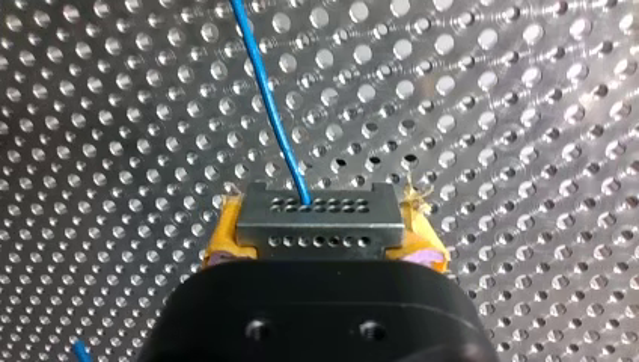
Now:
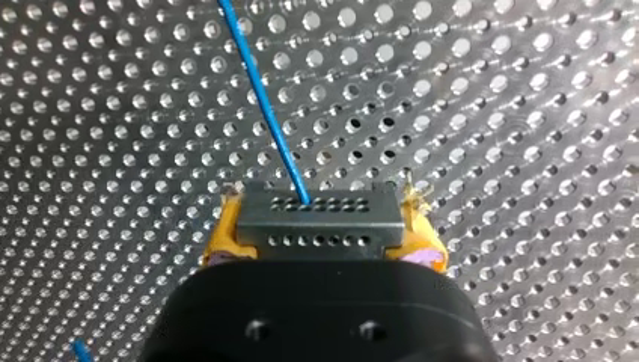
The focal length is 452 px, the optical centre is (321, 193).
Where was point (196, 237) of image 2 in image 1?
hidden
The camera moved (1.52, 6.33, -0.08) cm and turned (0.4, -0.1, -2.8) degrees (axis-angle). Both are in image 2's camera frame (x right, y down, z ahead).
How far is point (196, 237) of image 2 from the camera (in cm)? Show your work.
Same point in image 1: hidden, so can't triangulate
Estimated depth ≈ 33.0 cm
